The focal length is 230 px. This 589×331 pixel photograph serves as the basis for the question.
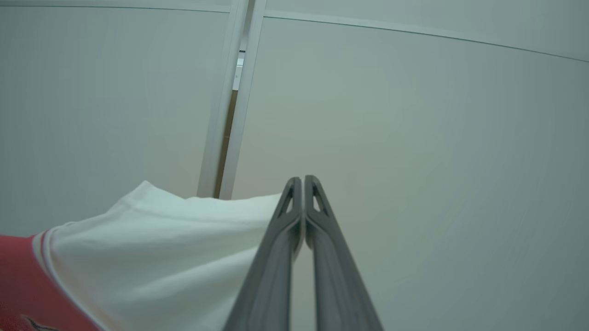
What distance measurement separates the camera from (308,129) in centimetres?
55.3

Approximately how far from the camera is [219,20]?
58.3 centimetres

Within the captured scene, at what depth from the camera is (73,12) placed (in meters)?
0.578

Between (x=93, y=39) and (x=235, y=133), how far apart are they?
0.487 metres

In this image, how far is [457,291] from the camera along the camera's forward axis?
498 millimetres

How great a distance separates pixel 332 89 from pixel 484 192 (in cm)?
43.0

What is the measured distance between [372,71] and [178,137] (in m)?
0.508

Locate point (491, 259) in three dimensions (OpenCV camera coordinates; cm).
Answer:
(45.5, 21.5, 50.2)

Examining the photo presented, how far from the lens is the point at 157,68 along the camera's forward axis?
0.585 meters

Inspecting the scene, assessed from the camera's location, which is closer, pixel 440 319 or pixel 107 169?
pixel 440 319

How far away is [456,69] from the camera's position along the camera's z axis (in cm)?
53.8

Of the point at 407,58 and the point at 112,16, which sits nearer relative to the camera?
the point at 407,58

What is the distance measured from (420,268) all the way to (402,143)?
0.289 metres

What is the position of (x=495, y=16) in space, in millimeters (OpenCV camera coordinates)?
(515, -380, 543)

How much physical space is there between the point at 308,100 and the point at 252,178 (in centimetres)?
23.4

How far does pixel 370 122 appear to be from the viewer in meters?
0.542

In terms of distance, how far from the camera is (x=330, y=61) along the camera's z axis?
1.820ft

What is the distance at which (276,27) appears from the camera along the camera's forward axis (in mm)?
566

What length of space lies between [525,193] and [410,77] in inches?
15.08

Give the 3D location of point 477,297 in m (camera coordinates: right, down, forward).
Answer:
(0.416, 0.297, 0.493)
